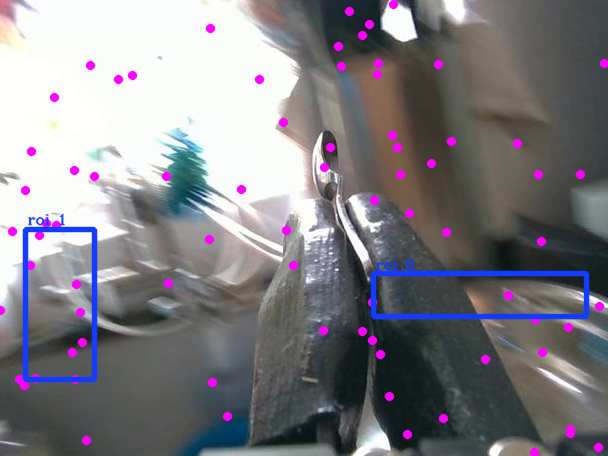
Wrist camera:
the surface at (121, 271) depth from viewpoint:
54.0 cm
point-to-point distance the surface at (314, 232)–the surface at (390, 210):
1.9 cm
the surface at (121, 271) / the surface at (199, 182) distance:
21.8 cm
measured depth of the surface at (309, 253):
6.5 cm
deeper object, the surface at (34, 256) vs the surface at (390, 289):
the surface at (34, 256)
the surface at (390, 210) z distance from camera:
7.8 cm
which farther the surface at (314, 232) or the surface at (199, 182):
the surface at (199, 182)
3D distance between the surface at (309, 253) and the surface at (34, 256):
60.5 cm
